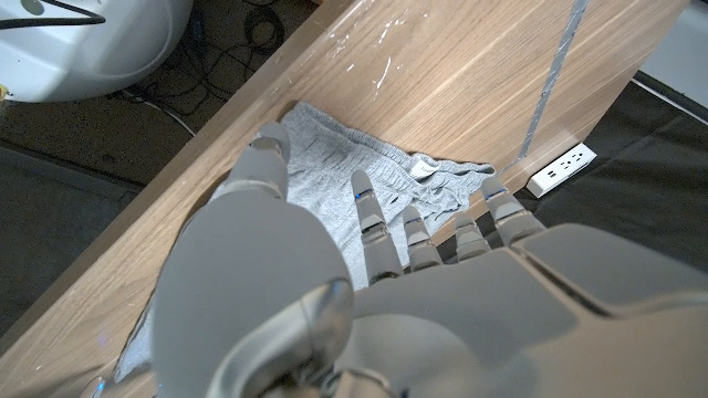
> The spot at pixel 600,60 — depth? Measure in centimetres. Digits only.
34.2
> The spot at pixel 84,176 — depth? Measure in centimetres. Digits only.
108.0
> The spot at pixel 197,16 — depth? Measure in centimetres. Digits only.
85.0
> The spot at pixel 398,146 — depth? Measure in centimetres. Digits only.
27.2
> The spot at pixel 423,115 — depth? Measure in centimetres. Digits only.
25.1
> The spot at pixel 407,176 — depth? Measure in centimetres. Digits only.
29.9
